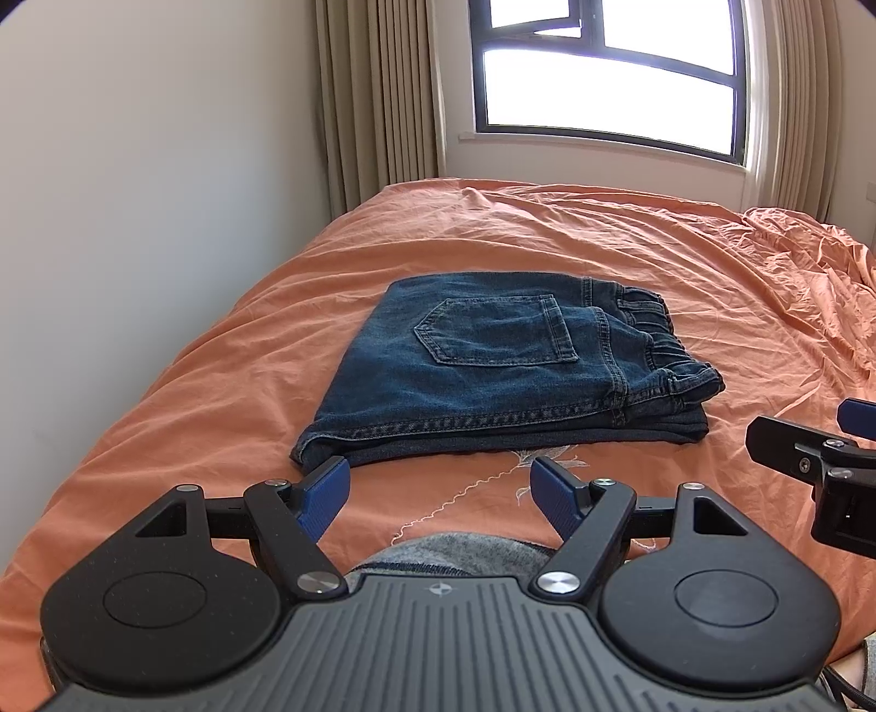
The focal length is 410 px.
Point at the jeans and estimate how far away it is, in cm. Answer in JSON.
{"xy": [460, 362], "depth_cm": 32.6}
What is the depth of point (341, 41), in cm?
126.6
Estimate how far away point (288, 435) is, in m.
0.291
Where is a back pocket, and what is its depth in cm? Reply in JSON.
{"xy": [482, 329], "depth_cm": 36.7}
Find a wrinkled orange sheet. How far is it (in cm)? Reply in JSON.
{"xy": [771, 297], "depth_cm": 50.0}
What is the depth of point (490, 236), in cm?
66.4
